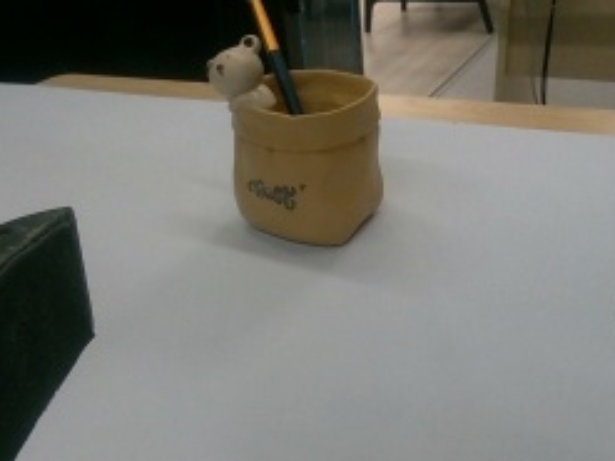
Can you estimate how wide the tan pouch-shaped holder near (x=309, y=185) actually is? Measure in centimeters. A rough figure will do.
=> 8 centimeters
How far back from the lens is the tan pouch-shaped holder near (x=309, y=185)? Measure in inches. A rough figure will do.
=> 11 inches
